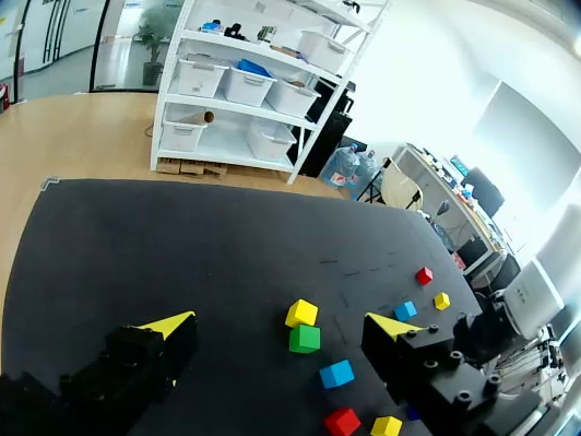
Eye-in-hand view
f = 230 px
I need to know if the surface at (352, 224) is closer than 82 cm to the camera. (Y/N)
Y
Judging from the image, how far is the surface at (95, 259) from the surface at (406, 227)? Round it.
Roughly 79 cm.
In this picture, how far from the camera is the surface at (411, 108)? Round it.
Roughly 236 cm.
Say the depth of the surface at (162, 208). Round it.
33 cm, roughly.
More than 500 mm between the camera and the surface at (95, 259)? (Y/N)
N
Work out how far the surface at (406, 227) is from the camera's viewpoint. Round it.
I'd estimate 69 cm.
